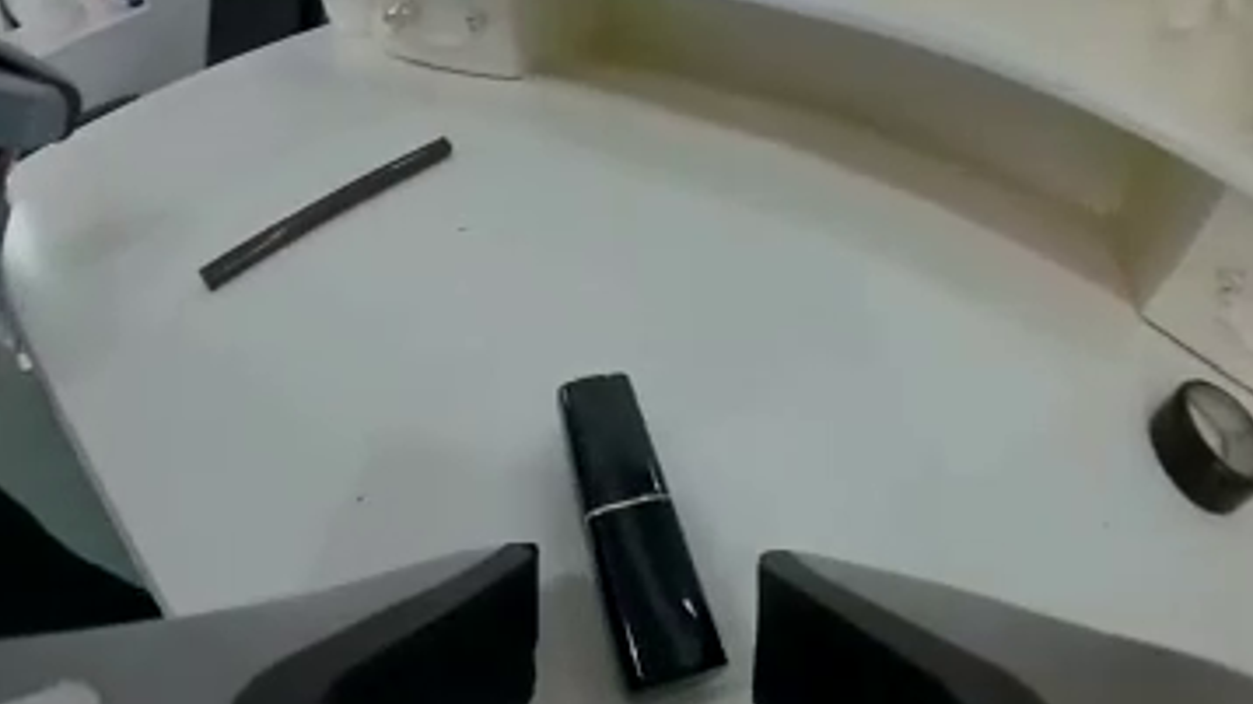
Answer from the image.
- For my lab report, what is the width of the black lipstick tube? Measure in cm.
= 2
- How far is the black lipstick tube from me, looking through this camera? Measure in cm.
= 10
